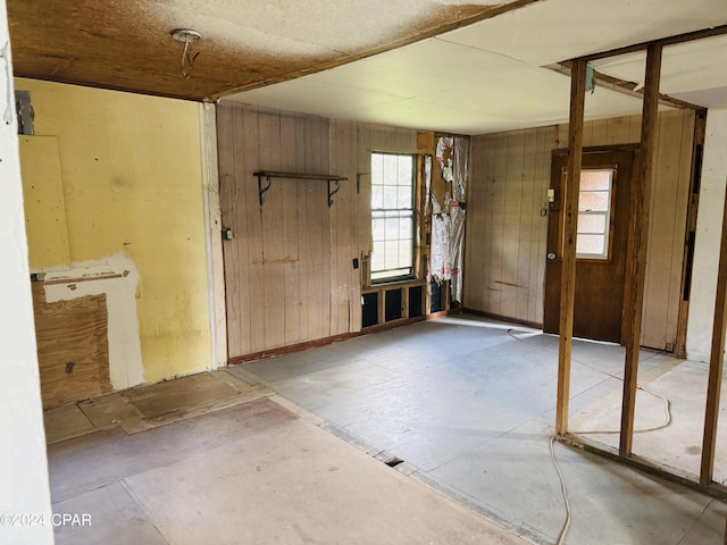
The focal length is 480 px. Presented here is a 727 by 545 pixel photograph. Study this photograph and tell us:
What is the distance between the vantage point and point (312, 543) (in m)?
2.04

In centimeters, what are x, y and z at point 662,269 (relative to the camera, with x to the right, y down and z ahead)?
(292, -3, 463)

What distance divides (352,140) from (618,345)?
347 centimetres

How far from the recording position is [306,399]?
11.7 feet

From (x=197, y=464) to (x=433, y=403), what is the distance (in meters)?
1.67

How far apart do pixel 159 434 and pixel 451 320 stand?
155 inches

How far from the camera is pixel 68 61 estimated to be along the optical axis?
111 inches

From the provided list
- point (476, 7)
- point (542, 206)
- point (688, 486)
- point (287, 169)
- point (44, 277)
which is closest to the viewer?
point (476, 7)

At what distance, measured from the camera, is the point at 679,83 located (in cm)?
337

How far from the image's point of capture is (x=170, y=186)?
382 cm

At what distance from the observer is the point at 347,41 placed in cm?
250

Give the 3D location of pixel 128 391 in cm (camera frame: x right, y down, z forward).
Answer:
(-181, 92, 366)

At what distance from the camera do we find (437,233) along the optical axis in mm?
6008

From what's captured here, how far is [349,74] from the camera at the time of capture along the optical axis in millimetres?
3156

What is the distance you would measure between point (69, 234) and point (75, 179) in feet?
1.26

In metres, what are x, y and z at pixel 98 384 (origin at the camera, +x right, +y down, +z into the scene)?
(-1.98, 0.84, 3.55)

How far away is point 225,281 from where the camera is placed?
13.7 feet

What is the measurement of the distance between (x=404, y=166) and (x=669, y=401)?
140 inches

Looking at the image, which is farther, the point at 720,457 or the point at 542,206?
the point at 542,206

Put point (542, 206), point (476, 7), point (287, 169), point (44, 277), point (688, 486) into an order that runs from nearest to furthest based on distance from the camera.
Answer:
point (476, 7) < point (688, 486) < point (44, 277) < point (287, 169) < point (542, 206)

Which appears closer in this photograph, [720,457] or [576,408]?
[720,457]

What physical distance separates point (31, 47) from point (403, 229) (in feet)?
13.1

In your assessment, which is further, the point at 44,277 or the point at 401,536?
the point at 44,277
